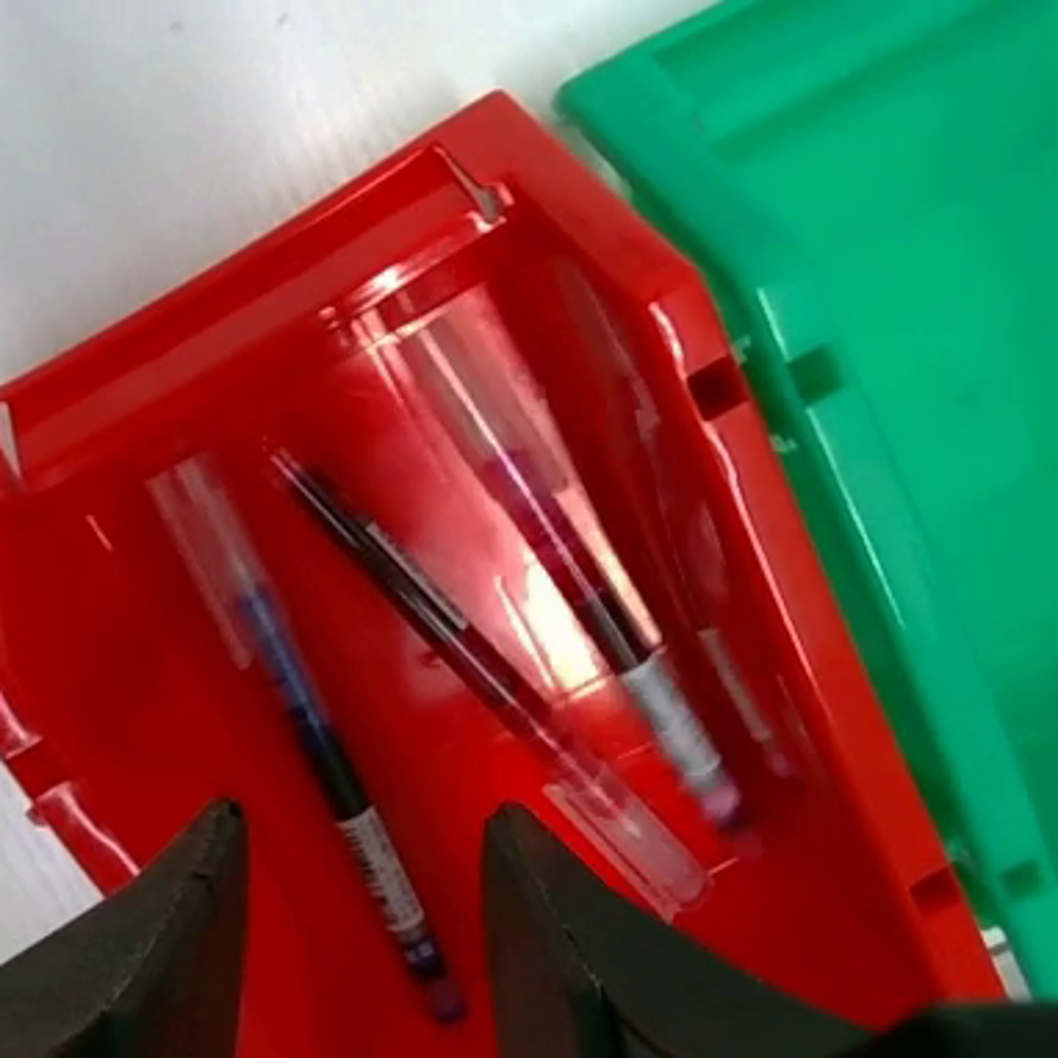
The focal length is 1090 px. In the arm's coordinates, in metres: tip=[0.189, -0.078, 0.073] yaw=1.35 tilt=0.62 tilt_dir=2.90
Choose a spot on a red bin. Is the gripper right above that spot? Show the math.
Red bin: pixel (70, 691)
Where the gripper would land: (359, 680)
Error right in the picture: about -0.046 m
Error up in the picture: about 0.013 m
Picture right, in the arm's axes = (cos(yaw), sin(yaw)) = (cos(1.35), sin(1.35)) = (0.219, 0.976)
Picture up, in the arm's axes = (-sin(yaw), cos(yaw)) = (-0.976, 0.219)
Move = error right * picture right + error up * picture up = -0.046 * (0.219, 0.976) + 0.013 * (-0.976, 0.219) = (-0.023, -0.042) m
Goal = tip + move = (0.189, -0.078) + (-0.023, -0.042) = (0.166, -0.120) m
Distance to move = sqrt((-0.023)^2 + (-0.042)^2) = 0.048 m
Lined up (within 0.02 m)? 0.048 >= 0.02, so no
